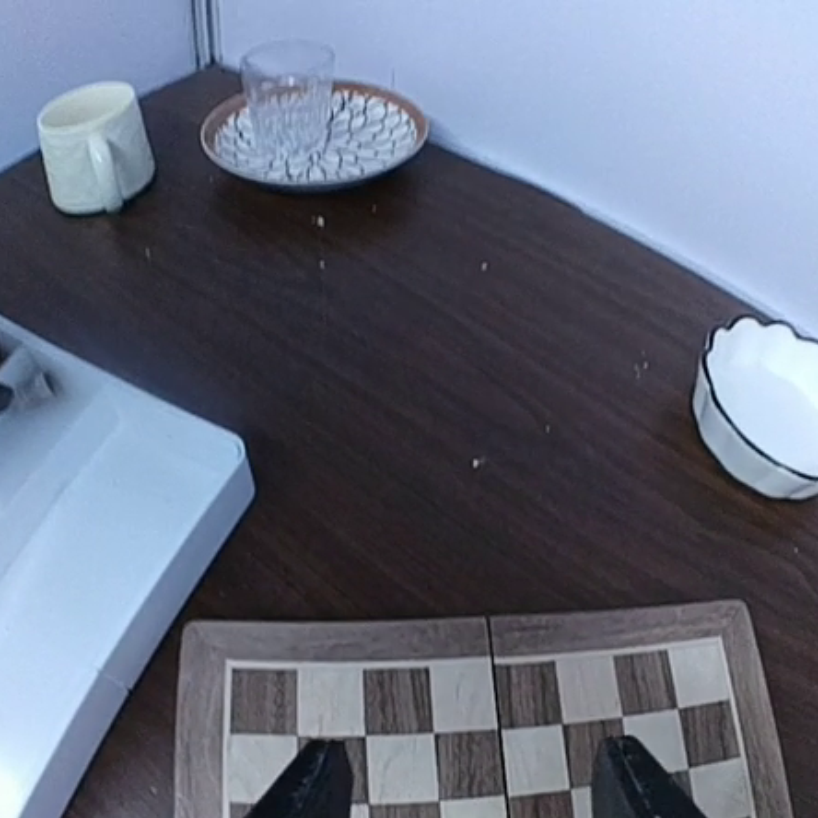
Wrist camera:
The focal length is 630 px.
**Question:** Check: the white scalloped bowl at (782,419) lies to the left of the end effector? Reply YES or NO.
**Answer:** NO

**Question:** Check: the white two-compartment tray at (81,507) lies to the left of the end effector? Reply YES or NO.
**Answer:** YES

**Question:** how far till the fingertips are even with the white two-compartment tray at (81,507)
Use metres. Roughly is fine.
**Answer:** about 0.20 m

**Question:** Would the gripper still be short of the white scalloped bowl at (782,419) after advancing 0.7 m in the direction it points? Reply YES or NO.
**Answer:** NO

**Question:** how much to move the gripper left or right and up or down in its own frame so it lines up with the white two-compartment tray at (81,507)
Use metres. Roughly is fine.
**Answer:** left by 0.22 m; down by 0.07 m

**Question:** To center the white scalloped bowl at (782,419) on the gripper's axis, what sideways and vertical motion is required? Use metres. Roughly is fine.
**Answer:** right by 0.23 m; down by 0.07 m

